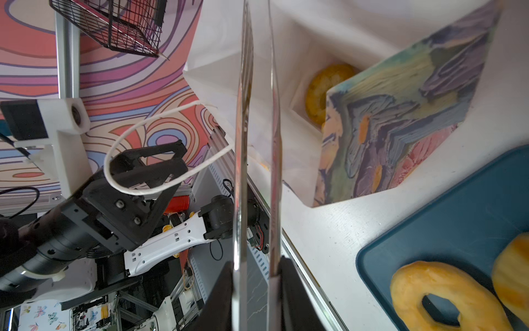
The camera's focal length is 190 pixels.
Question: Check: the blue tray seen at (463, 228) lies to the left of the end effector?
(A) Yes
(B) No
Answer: (B) No

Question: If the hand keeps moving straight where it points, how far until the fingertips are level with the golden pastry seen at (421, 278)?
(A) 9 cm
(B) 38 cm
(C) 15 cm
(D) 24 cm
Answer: (A) 9 cm

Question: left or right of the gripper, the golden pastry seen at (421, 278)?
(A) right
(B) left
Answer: (A) right

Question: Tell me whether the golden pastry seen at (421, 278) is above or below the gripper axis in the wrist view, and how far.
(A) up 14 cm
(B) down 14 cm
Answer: (B) down 14 cm

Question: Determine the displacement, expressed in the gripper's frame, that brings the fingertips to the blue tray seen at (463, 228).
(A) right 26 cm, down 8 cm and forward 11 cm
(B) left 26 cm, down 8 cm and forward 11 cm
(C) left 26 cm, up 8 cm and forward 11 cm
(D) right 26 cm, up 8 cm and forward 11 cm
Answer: (A) right 26 cm, down 8 cm and forward 11 cm

